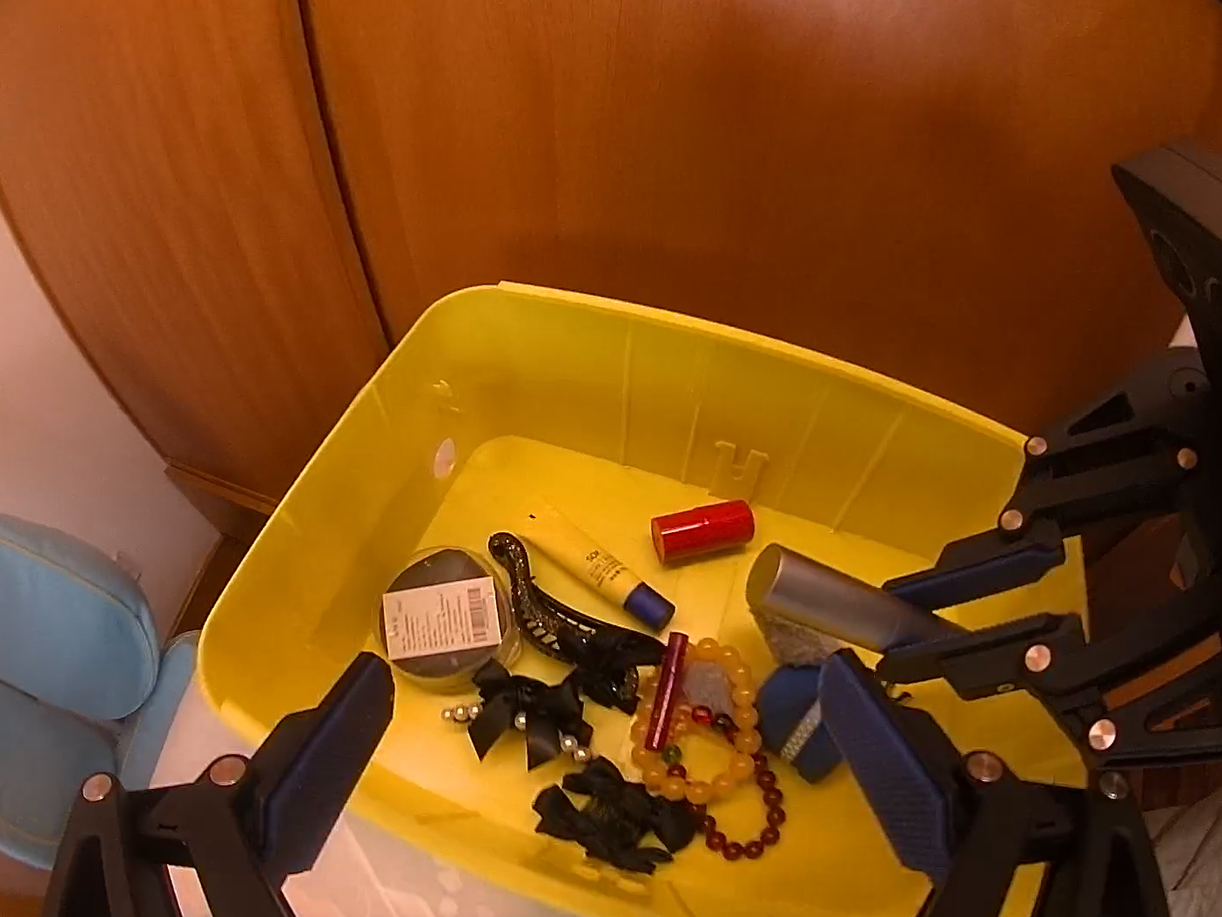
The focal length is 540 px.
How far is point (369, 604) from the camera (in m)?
0.263
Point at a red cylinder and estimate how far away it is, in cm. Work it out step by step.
Position in the image: (703, 529)
Edges: (654, 543), (753, 518)
Span in pixels = √((753 − 654)² + (543 − 518)²) = 102 px
Real span ≈ 5.7 cm
Distance from the camera = focal length × real span / span in pixels = 540 × 5.7 / 102 = 30.2 cm
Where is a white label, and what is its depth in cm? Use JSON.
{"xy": [449, 619], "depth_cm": 25.4}
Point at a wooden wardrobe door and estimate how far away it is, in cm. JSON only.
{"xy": [697, 158], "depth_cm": 23.5}
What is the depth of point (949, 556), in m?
0.132
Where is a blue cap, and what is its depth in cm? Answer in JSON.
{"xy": [650, 607], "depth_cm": 26.5}
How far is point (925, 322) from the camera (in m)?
0.268
